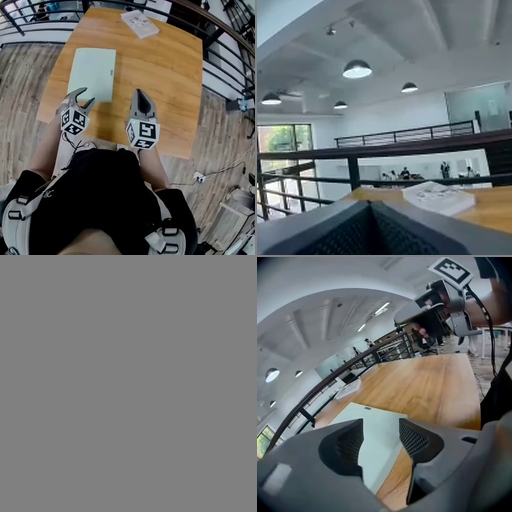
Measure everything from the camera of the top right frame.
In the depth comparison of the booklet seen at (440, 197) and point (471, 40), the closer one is the booklet seen at (440, 197).
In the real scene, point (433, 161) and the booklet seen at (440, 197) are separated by 6.9 meters, point to point.
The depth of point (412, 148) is 1.1 meters.
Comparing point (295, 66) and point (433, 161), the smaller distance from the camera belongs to point (295, 66).
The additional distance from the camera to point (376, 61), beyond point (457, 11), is 2.3 meters.
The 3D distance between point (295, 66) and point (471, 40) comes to 6.1 meters.
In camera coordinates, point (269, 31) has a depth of 1.6 meters.
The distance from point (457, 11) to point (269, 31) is 4.5 meters.
